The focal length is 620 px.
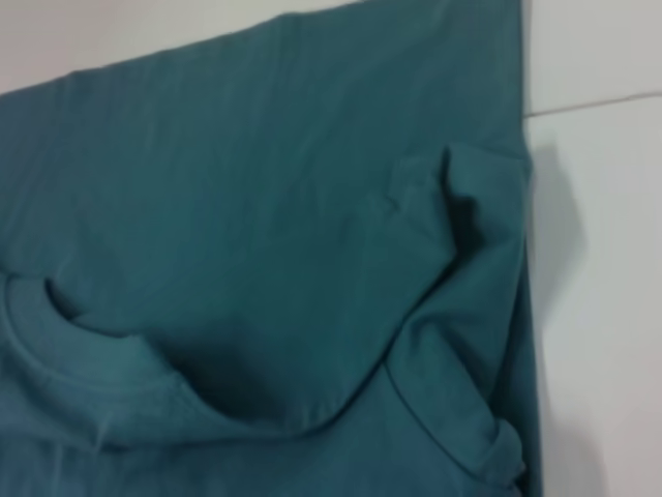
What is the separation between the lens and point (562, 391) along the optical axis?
244mm

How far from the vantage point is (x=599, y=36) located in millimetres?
345

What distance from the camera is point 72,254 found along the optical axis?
0.402 metres

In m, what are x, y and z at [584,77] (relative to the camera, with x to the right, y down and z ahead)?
(0.130, -0.091, 0.332)

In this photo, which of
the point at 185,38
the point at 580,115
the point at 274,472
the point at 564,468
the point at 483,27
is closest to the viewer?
the point at 564,468

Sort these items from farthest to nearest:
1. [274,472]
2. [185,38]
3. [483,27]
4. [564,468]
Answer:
[185,38] → [483,27] → [274,472] → [564,468]

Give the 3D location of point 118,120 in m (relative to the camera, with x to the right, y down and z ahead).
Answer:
(-0.163, -0.097, 0.471)

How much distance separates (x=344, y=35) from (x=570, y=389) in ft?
0.934

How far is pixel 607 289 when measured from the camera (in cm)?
26.1

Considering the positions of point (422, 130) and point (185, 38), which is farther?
point (185, 38)

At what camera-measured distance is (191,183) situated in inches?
15.66

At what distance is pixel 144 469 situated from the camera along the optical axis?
0.958 ft

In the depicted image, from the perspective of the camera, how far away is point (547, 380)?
9.78 inches

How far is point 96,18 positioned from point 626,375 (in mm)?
556

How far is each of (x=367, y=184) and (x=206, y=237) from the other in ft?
0.327

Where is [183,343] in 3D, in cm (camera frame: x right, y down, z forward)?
(-7.9, 4.8, 32.5)

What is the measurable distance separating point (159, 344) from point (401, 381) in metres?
0.136

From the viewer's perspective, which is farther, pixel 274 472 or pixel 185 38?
pixel 185 38

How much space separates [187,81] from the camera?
1.533 feet

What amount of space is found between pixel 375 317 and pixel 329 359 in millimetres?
29

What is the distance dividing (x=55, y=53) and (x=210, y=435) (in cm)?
44.6

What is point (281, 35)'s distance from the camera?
45.6 cm

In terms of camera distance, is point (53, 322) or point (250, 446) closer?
point (250, 446)
